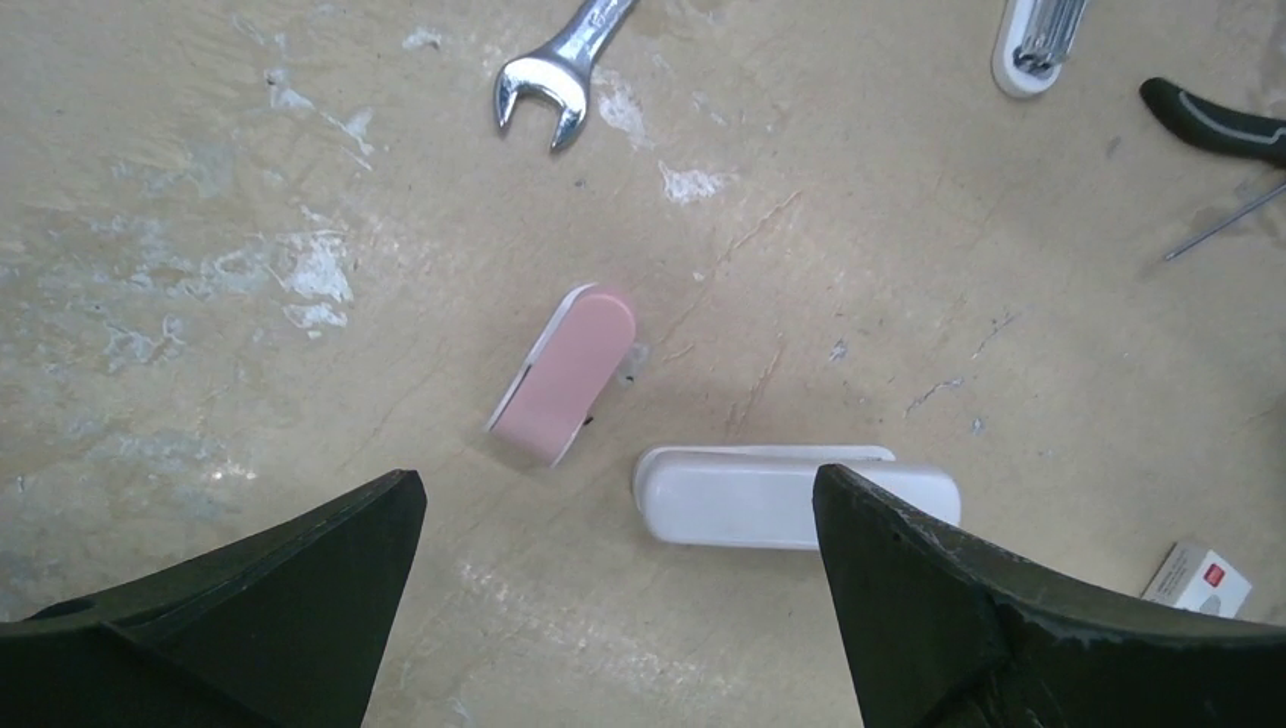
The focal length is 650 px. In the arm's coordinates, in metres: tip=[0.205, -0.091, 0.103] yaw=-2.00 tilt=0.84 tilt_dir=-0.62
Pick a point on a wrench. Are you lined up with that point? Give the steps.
Wrench: at (551, 72)
Spot straight below the gripper: (577, 435)
Offset right in the picture ~ -0.011 m
Offset up in the picture ~ 0.130 m
Picture right, in the arm's axes = (cos(yaw), sin(yaw)) = (cos(-2.00), sin(-2.00)) = (-0.416, -0.909)
Picture up, in the arm's axes = (-sin(yaw), cos(yaw)) = (0.909, -0.416)
Move = offset right * picture right + offset up * picture up = -0.011 * (-0.416, -0.909) + 0.130 * (0.909, -0.416) = (0.123, -0.044) m
Target = tip + move = (0.205, -0.091) + (0.123, -0.044) = (0.328, -0.135) m
Distance to move = sqrt(0.123**2 + (-0.044)**2) = 0.131 m
Lined up (within 0.02 m)? 0.131 >= 0.02, so no
